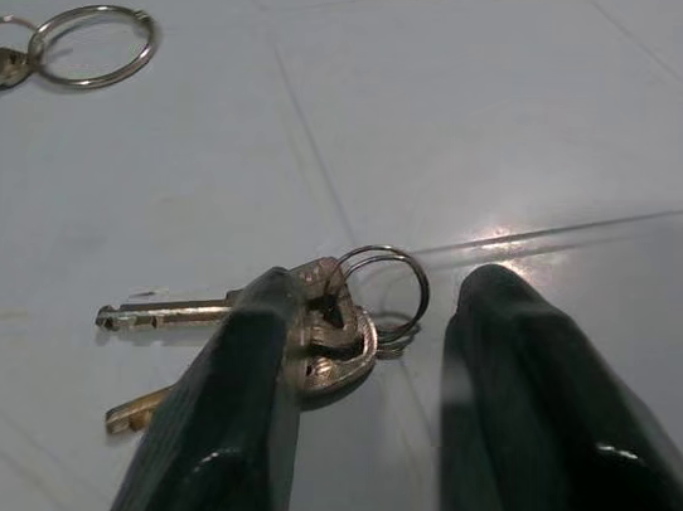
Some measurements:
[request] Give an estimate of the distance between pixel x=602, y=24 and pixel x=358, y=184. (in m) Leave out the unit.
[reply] 0.104
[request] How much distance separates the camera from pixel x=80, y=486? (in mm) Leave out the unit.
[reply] 91
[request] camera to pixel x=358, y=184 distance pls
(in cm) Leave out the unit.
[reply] 12.9
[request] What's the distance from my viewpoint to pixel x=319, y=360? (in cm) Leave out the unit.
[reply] 10.2
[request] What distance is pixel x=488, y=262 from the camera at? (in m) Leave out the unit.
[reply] 0.114
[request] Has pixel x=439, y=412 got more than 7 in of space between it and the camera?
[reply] No
